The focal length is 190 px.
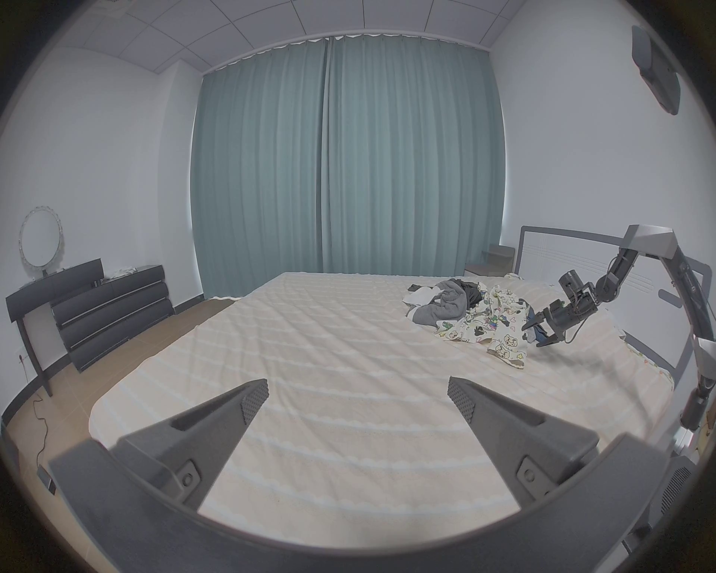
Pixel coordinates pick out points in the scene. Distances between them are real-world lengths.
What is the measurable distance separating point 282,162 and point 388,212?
1077 mm

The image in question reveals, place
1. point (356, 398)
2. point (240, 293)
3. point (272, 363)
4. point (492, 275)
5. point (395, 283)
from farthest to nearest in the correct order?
1. point (240, 293)
2. point (492, 275)
3. point (395, 283)
4. point (272, 363)
5. point (356, 398)

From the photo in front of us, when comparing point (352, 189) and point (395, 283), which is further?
point (352, 189)

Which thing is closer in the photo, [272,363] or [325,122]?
[272,363]

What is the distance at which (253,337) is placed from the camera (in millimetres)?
612

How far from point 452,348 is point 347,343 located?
0.332 meters

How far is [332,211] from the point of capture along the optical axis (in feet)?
5.348

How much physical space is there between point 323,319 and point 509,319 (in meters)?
0.694

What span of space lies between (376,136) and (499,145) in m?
1.202

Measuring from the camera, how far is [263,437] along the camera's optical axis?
0.271 m

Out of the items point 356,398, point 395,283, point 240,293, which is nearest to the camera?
point 356,398

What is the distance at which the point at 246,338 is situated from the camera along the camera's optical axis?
0.599m

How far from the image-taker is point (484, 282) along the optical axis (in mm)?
1149

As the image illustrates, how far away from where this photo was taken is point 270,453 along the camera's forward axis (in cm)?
24.3

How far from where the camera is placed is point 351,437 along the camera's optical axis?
0.295 m

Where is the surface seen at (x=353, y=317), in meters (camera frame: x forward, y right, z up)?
(0.769, -0.016, -0.126)

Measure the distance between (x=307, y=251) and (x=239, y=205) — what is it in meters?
0.880

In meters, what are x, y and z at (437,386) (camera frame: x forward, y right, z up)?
(0.409, 0.191, -0.241)

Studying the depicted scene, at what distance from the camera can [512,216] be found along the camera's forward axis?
141.8 cm

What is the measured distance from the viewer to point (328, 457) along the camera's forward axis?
0.253 m

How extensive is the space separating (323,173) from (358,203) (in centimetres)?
40.5

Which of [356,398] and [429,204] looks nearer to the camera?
[356,398]

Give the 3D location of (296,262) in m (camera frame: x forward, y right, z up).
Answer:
(1.781, -0.580, 0.223)
